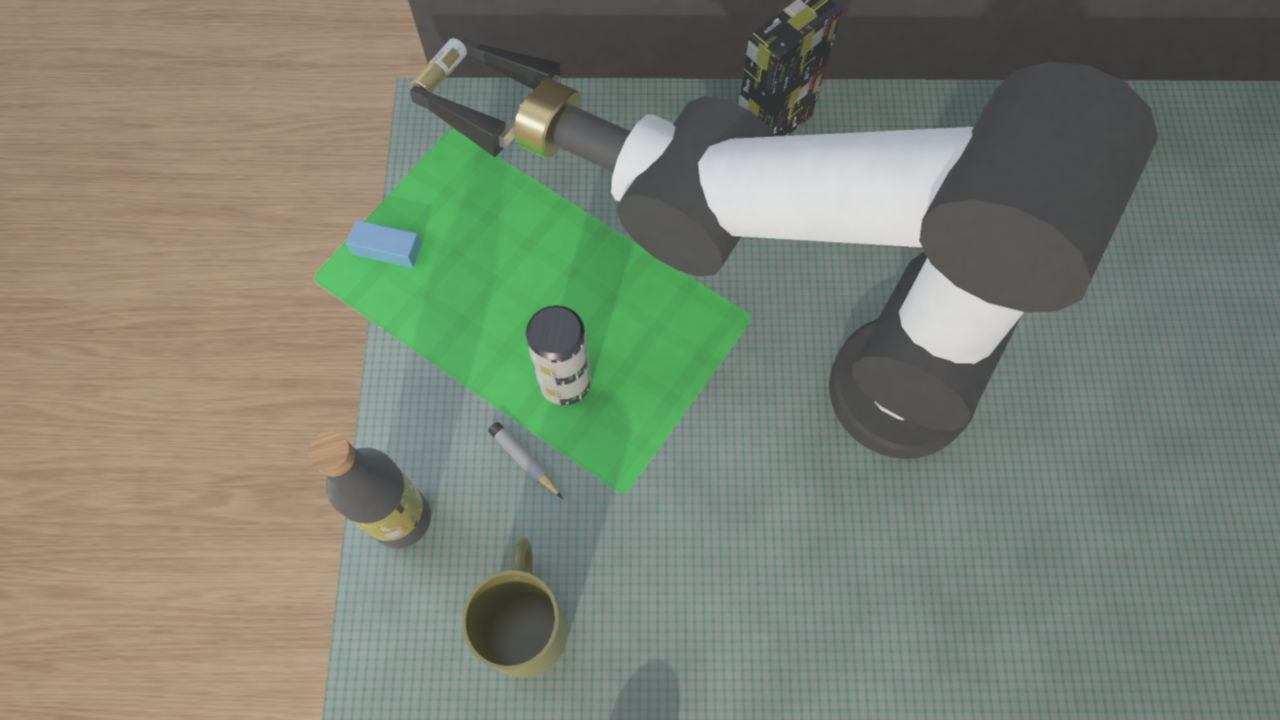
I need to know: is the marker @ (x=522, y=457) nearer the camera than pixel (x=204, y=65) is? (Y/N) Answer: Y
Between the mug @ (x=515, y=620) and the box @ (x=789, y=64), how far is it, in inches? Answer: It's about 23.4 inches.
I'd like the distance from the camera to pixel (x=429, y=312). Report lengths in inches. Answer: Close to 39.5 inches.
Now determine: pixel (x=1068, y=54) or pixel (x=1078, y=409), which is farther from the camera? Answer: Pixel (x=1068, y=54) is further away.
what depth is pixel (x=437, y=400) at
Report lengths in inches. Answer: That's 38.1 inches.
